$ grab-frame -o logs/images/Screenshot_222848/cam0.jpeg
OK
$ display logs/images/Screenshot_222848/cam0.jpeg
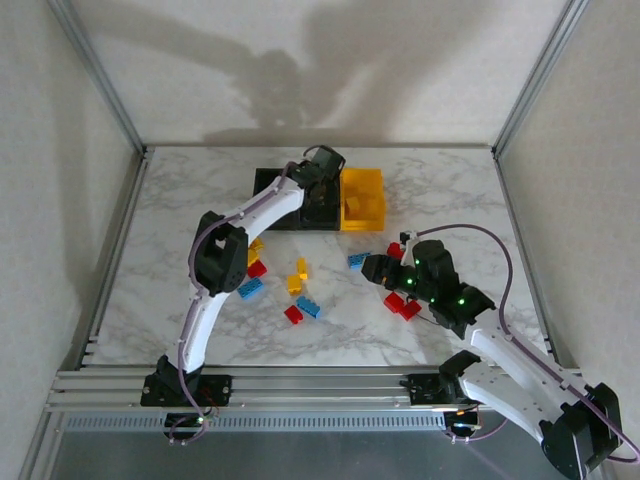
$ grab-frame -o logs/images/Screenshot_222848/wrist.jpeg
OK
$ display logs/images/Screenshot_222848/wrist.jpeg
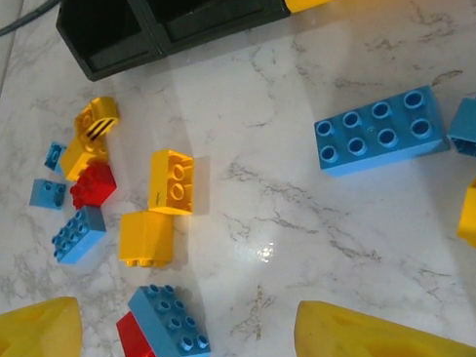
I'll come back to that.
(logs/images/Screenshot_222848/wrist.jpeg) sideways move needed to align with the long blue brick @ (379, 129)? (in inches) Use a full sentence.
For the fingers to line up with the long blue brick @ (379, 129), the hand should shift 4.1 inches to the right.

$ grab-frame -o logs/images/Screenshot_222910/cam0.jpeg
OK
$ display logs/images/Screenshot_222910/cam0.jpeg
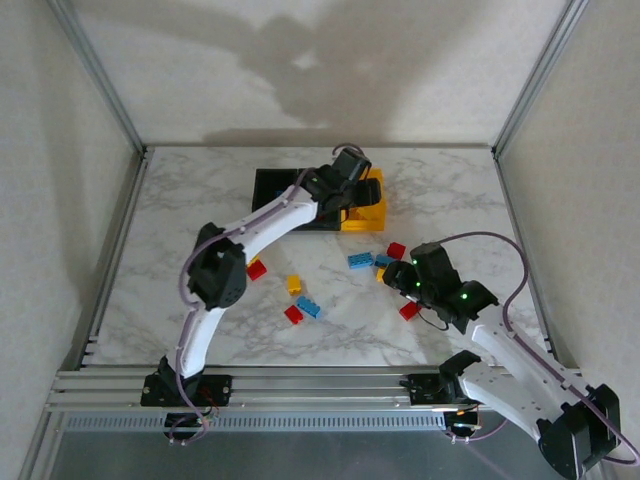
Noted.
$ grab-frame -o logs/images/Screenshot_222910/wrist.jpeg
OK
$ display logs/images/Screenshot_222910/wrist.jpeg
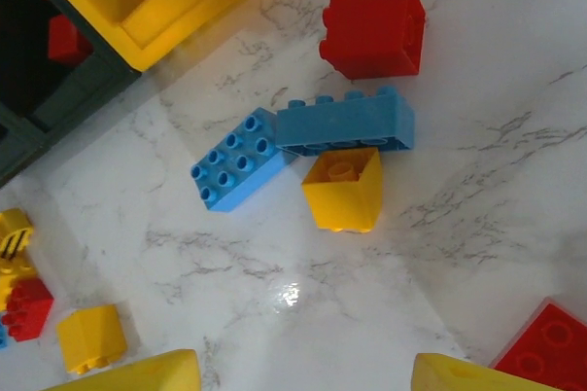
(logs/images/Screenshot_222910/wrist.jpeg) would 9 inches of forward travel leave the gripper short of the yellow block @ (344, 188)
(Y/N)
N.

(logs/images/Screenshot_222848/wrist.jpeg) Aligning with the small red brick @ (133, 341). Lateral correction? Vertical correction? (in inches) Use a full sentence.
The end effector points straight at the small red brick @ (133, 341) after shifting 1.7 inches to the left and 7.0 inches down.

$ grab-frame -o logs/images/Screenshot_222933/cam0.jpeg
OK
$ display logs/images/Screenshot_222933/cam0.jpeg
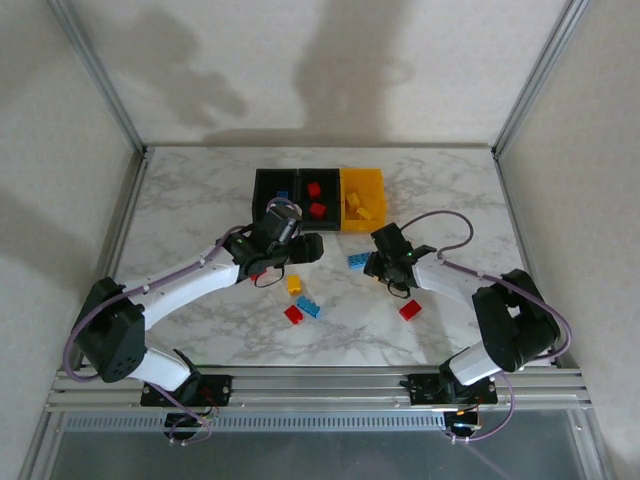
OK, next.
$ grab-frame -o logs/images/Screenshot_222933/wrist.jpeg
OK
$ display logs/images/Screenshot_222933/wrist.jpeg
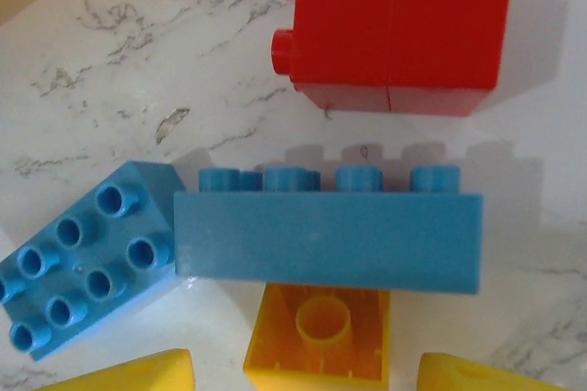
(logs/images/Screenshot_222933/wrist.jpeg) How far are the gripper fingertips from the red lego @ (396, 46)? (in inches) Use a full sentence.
From the fingertips, the distance to the red lego @ (396, 46) comes to 2.9 inches.

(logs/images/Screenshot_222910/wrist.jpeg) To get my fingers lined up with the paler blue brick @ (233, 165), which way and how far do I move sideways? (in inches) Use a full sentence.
The side offset from the fingertips to the paler blue brick @ (233, 165) works out to 1.7 inches to the left.

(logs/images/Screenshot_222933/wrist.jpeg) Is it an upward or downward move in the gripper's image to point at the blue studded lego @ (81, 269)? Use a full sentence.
Judging by the wrist camera, the tool tip reaches alignment with the blue studded lego @ (81, 269) by moving up.

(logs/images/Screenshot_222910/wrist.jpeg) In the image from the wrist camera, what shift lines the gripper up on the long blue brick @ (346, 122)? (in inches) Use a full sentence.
In the wrist camera view, aligning the jaws with the long blue brick @ (346, 122) takes a move of 0.7 inches to the right and 1.6 inches up.

